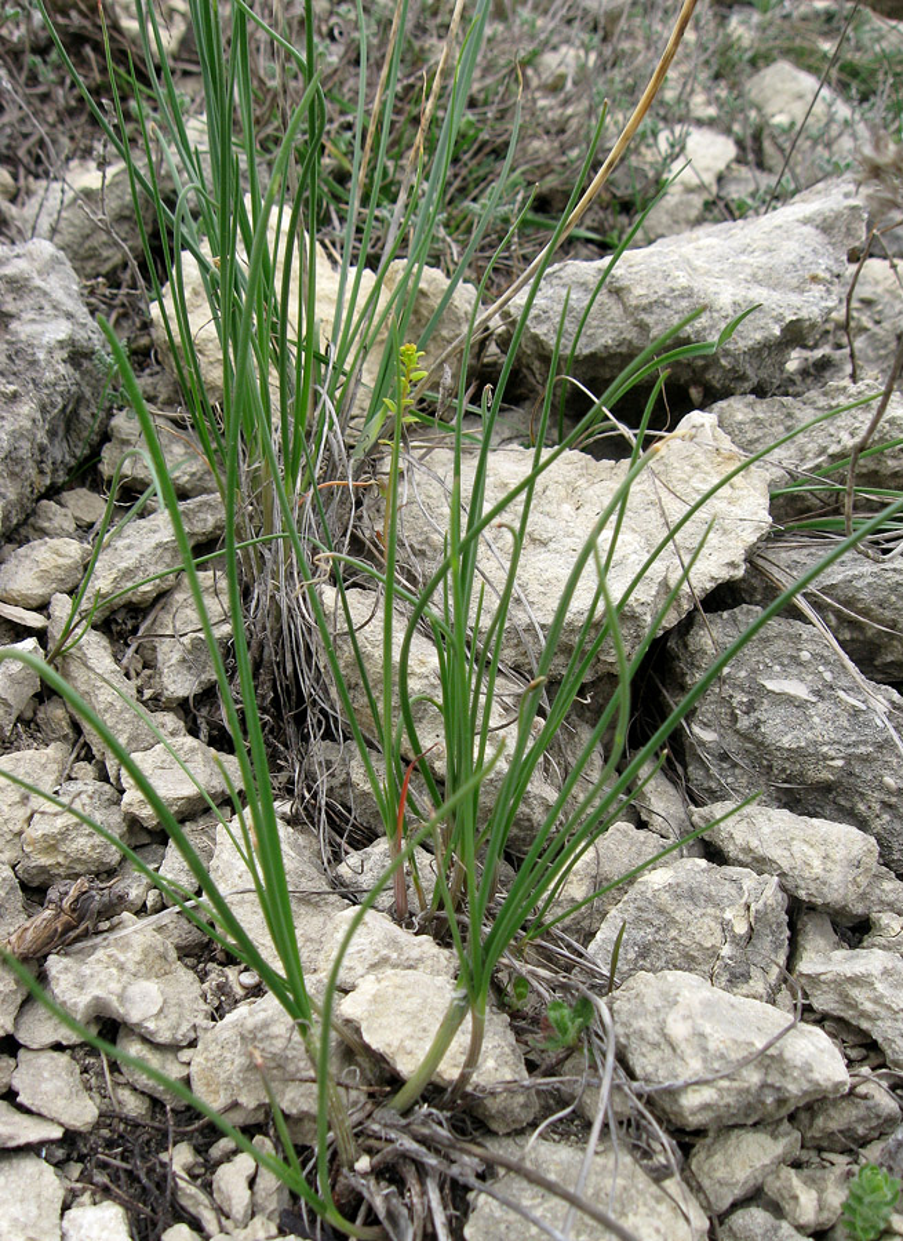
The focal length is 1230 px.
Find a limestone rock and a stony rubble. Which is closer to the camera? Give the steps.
Limestone rock: at (578, 521), depth ≈ 49.7 cm
Stony rubble: at (720, 1041), depth ≈ 35.0 cm
Comparison: 35.0 < 49.7
Answer: stony rubble
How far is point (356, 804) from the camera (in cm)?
44.2
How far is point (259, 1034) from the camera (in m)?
0.351
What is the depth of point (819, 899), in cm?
41.0
